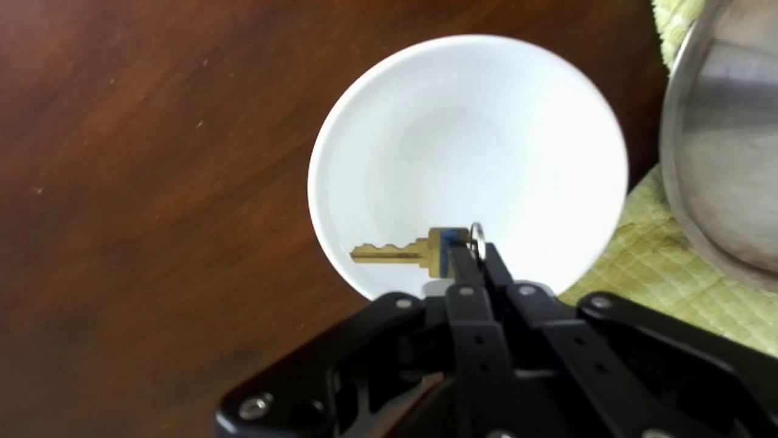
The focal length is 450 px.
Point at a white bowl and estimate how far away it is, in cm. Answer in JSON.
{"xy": [471, 132], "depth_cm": 20.4}
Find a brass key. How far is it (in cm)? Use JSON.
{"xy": [422, 253], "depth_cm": 16.5}
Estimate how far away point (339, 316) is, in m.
0.264
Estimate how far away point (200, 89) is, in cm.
20.8
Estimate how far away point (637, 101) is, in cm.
19.9
